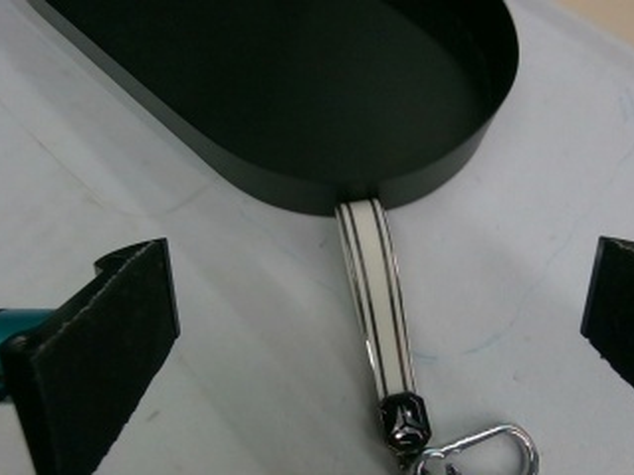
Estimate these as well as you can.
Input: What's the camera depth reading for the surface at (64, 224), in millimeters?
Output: 181 mm
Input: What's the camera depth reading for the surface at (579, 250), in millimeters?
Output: 175 mm
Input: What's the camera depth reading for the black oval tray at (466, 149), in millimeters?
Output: 169 mm
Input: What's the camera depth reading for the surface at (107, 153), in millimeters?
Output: 194 mm
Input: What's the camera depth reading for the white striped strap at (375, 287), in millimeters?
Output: 158 mm
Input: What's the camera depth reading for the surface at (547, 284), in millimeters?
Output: 169 mm
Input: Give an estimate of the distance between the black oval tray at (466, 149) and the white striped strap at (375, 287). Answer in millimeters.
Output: 67 mm
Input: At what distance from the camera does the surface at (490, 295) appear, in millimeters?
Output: 168 mm
